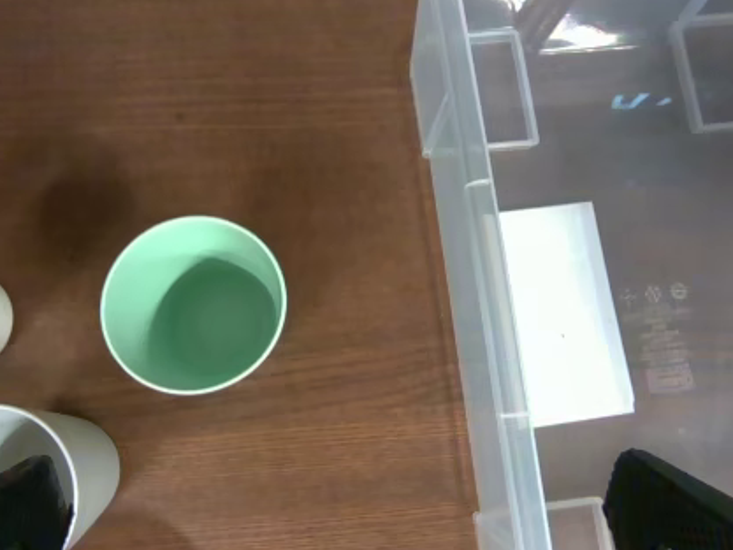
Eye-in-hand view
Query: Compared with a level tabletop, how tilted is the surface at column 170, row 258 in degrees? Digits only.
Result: 86
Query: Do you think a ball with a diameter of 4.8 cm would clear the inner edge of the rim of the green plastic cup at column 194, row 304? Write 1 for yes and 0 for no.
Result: 1
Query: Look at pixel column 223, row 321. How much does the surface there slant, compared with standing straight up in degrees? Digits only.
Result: 86
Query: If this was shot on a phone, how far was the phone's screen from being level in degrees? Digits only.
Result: 12
